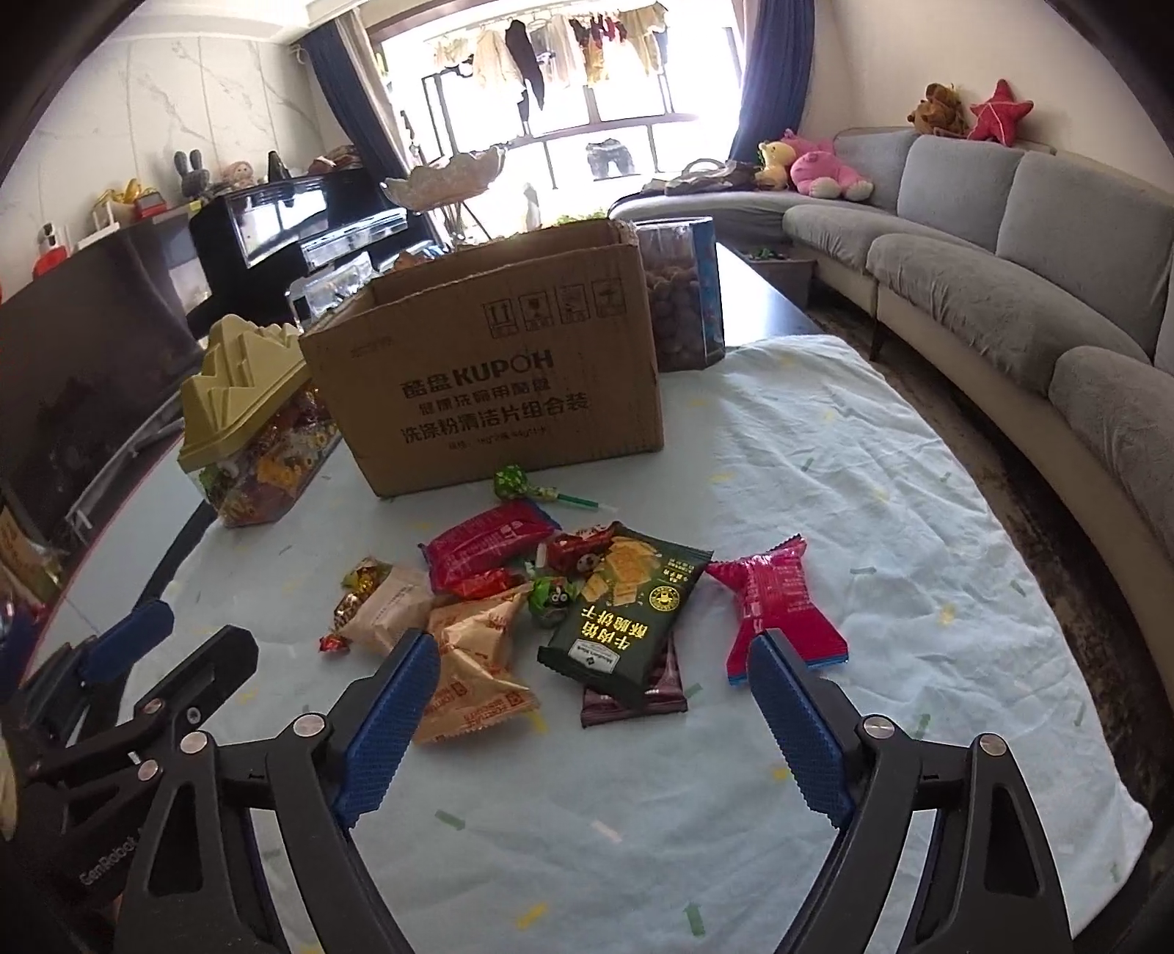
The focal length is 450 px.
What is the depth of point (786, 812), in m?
0.135
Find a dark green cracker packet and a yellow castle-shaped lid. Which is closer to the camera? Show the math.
Dark green cracker packet: at (609, 643), depth ≈ 18.6 cm
Yellow castle-shaped lid: at (250, 372), depth ≈ 32.8 cm
Compare the depths: 18.6 < 32.8
Closer to the camera: dark green cracker packet
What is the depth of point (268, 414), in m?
0.332
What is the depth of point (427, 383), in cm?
27.2
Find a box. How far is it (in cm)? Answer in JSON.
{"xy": [470, 362], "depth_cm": 26.5}
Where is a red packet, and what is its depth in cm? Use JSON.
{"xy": [768, 581], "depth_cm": 18.7}
